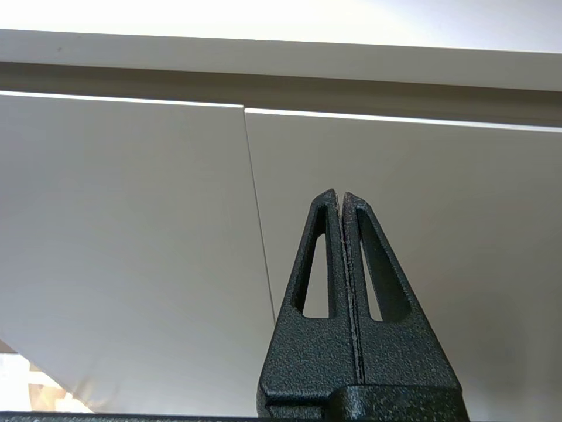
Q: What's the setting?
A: In front of plain pale cabinets
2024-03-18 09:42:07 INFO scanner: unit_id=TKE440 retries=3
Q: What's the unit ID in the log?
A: TKE440
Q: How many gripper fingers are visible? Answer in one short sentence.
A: There are two gripper fingers.
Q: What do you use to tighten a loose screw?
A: A screwdriver
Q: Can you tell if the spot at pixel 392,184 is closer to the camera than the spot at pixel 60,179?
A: Yep.
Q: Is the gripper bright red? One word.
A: No
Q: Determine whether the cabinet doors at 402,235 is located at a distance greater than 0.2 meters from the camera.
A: Yep.
